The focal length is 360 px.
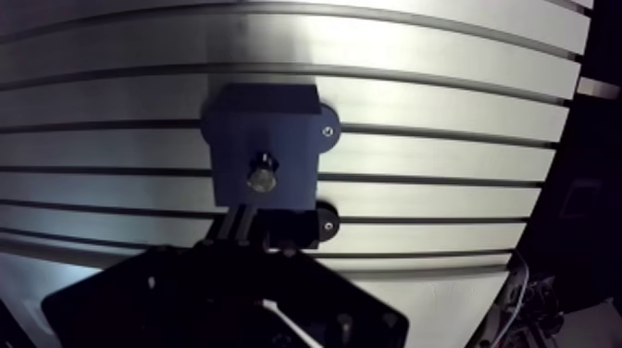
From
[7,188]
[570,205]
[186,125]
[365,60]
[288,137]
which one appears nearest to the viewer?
[288,137]

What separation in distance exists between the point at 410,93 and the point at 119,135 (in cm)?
26.6

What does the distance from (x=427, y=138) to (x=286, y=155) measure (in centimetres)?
14.5

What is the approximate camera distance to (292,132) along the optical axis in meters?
0.229

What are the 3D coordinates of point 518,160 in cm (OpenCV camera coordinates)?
(22.1, -2.4, 32.3)

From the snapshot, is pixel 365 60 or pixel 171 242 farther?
pixel 171 242

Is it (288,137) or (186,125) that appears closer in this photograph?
(288,137)

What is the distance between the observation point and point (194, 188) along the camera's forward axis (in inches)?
13.07

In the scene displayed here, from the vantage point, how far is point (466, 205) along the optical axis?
1.154ft

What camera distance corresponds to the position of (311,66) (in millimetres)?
280

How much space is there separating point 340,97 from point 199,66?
12.1 centimetres

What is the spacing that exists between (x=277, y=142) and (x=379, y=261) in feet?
0.725

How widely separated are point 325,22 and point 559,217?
2.004 meters

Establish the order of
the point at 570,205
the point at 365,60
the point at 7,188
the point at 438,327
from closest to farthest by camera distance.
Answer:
the point at 365,60 → the point at 7,188 → the point at 438,327 → the point at 570,205

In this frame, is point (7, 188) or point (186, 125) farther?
point (7, 188)

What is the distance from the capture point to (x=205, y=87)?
279 millimetres

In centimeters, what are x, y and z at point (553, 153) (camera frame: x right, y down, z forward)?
(26.7, -3.3, 31.8)

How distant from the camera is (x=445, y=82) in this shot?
11.28 inches

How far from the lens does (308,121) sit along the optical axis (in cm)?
22.5

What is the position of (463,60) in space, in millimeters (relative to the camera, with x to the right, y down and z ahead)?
(133, -105, 270)

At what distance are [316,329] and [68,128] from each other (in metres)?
0.319

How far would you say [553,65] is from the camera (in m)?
0.267

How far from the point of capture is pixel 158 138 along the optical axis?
11.89 inches
